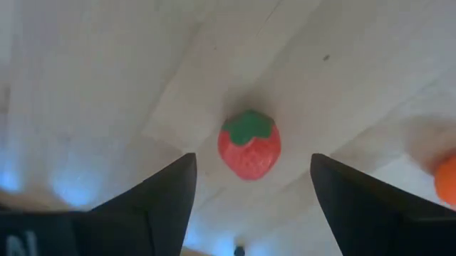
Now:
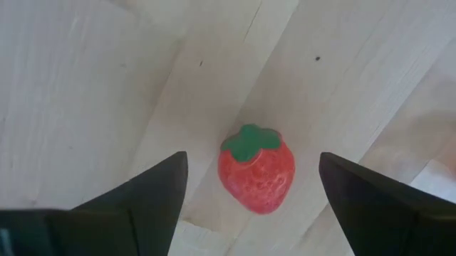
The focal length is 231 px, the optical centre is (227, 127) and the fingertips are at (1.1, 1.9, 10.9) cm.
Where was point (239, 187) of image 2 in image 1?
[232, 161]
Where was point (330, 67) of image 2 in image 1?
[335, 67]
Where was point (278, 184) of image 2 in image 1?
[263, 165]
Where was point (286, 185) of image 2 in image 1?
[270, 164]
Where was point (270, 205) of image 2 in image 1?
[255, 176]
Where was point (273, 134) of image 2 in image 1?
[267, 126]
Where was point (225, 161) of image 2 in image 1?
[224, 139]
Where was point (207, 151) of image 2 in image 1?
[210, 121]
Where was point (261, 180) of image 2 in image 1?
[250, 160]
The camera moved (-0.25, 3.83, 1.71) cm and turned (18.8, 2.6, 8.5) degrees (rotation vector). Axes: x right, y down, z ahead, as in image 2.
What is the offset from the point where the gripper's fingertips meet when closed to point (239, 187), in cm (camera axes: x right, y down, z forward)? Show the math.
Match in image 1: (232, 161)
Lens distortion: small
Corrected for the turn = (232, 161) rotated by (-18.8, -2.6, -8.5) degrees = (233, 245)
Shift in y = 245 - 187 = 58 px
Pixels from centre = 245 - 127 = 118 px
Depth = (focal length * move down - pixels from centre * move ahead) / shift = (231 * 3.83 - 118 * 1.71) / 58 = (884.73 - 201.78) / 58 = 682.95 / 58 = 11.8 cm
Right of the camera = (x - centre x) * depth / focal length = (239 - 227) * 11.8 / 231 = 0.6 cm
Down from the camera = (y - centre y) * depth / focal length = (187 - 127) * 11.8 / 231 = 3.1 cm
Offset = (right, down, depth) - fingertips = (0.6, 3.1, 11.8) - (1.1, 1.9, 10.9) = (-0.5, 1.2, 0.9) cm
Would closing now pinch that exact spot? maybe
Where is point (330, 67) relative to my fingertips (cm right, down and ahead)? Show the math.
Match in image 1: (335, 67)
Lens distortion: small
Corrected for the turn = (335, 67) rotated by (-18.8, -2.6, -8.5) degrees = (315, 131)
Shift in y = 131 - 67 = 64 px
Pixels from centre = 131 - 127 = 4 px
Depth = (focal length * move down - pixels from centre * move ahead) / shift = (231 * 3.83 - 4 * 1.71) / 64 = (884.73 - 6.84) / 64 = 877.89 / 64 = 13.7 cm
Right of the camera = (x - centre x) * depth / focal length = (330 - 227) * 13.7 / 231 = 6.1 cm
Down from the camera = (y - centre y) * depth / focal length = (67 - 127) * 13.7 / 231 = -3.6 cm
Offset = (right, down, depth) - fingertips = (6.1, -3.6, 13.7) - (1.1, 1.9, 10.9) = (5.0, -5.5, 2.8) cm
Would closing now pinch that exact spot? no
